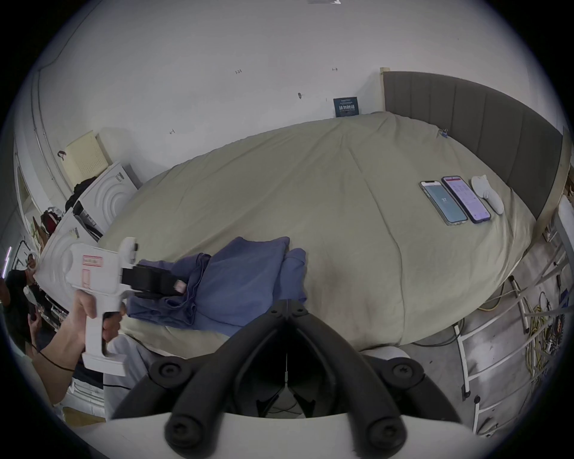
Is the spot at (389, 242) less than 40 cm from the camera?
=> Yes
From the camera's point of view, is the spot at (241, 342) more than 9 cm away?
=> No
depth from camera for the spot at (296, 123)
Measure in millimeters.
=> It's roughly 1039 mm from the lens.
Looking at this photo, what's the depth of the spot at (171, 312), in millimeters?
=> It's 227 mm away.
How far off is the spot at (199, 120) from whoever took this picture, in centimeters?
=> About 95.1 cm.
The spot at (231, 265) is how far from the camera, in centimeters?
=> Estimated at 27.4 cm.
